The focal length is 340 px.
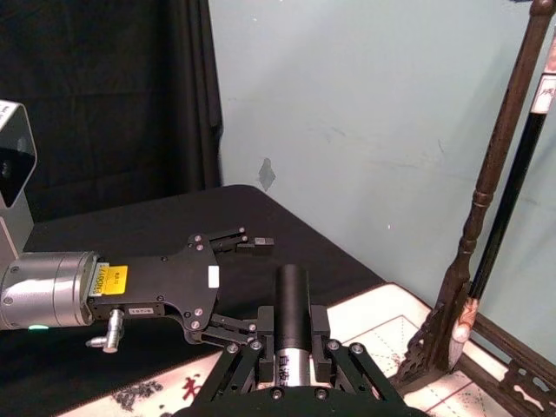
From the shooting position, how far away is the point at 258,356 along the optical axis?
0.458ft

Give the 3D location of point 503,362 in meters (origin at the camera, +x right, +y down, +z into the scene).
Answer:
(0.236, 0.160, 0.351)

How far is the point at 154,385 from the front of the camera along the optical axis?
0.328 m

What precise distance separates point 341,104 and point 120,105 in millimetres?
559

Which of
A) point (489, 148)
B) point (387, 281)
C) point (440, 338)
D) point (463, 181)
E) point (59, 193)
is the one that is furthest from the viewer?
point (59, 193)

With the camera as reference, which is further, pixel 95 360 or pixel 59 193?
pixel 59 193

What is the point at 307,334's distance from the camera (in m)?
0.155

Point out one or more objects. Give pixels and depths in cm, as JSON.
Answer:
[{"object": "marker", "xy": [293, 299], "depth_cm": 16.2}]

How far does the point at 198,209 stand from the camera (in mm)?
678

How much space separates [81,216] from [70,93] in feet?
0.919

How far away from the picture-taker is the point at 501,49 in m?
0.303

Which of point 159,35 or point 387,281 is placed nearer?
point 387,281

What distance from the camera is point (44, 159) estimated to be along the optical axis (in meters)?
0.744

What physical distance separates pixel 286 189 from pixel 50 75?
1.769ft

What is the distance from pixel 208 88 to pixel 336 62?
456mm

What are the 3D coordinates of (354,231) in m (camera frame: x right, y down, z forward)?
(0.120, 0.035, 0.522)

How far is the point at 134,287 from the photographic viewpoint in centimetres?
26.0

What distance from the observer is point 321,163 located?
0.564m
